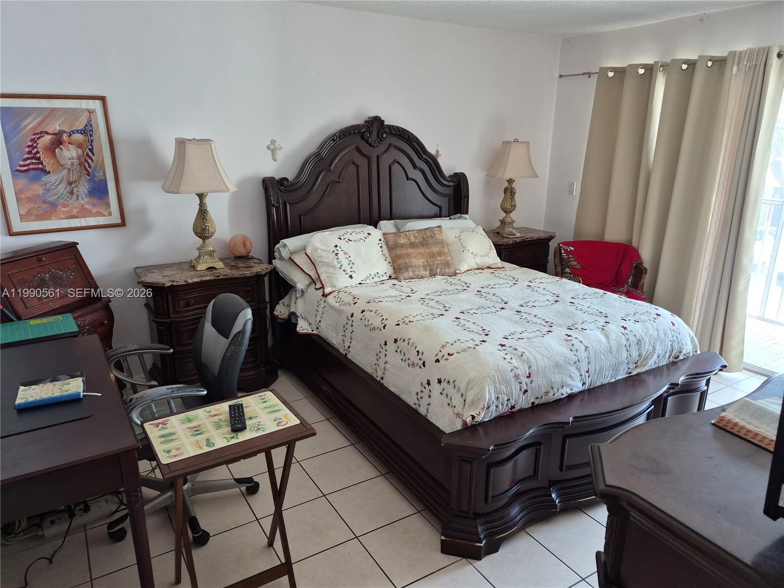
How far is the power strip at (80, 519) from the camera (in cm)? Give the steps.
Edge pixels: (41, 529), (119, 501)
Real span ~ 35.4 cm
Span in pixels = sqrt((119 - 41)**2 + (529 - 501)**2) = 83 px
Focal length ~ 520 px
Distance from the camera = focal length * real span / span in pixels = 520 * 35.4 / 83 = 221.8 cm
